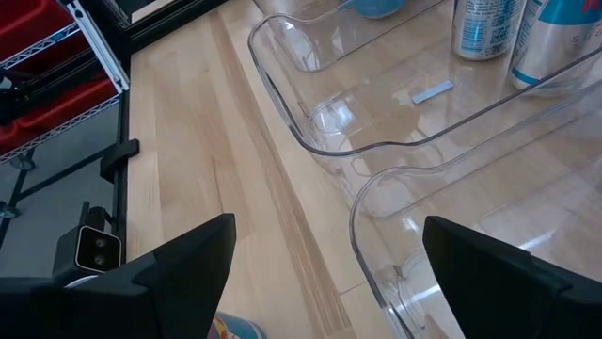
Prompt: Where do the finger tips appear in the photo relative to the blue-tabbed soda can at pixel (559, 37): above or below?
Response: below

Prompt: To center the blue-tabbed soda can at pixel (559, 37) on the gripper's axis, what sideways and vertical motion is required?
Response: right by 6.4 in; up by 2.7 in

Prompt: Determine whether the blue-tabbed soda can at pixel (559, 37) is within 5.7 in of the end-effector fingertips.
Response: no

